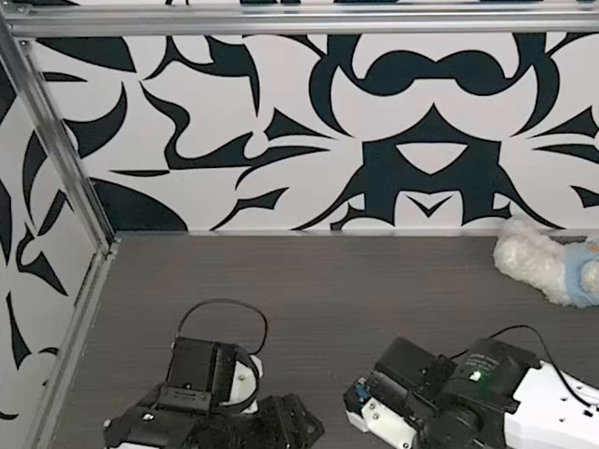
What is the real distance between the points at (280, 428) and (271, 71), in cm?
56.9
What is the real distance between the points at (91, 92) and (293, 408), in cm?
63.0
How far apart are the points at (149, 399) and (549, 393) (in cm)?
37.8
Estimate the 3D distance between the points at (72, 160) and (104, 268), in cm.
20.4
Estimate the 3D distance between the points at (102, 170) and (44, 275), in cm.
20.4
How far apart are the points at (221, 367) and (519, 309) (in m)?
0.580
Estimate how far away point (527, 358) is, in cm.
56.9
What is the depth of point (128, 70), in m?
1.015
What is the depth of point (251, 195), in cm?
120.0
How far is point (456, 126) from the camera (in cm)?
111.3
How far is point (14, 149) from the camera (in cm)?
102.7
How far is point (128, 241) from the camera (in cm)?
123.7
